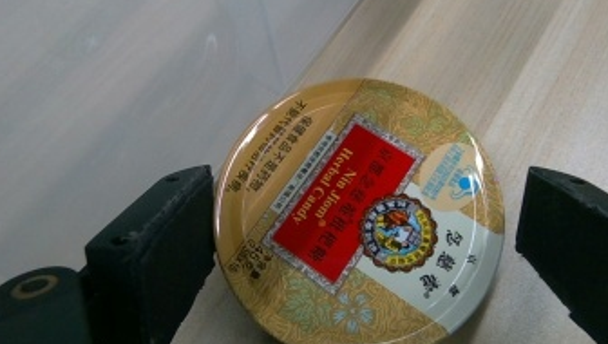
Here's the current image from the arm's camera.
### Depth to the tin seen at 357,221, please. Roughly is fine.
Its depth is about 9 cm.

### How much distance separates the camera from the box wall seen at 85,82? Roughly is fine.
The depth is 14 cm.

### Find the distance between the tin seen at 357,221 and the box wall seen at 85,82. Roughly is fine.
Around 11 cm, point to point.

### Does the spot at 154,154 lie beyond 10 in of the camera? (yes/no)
No.

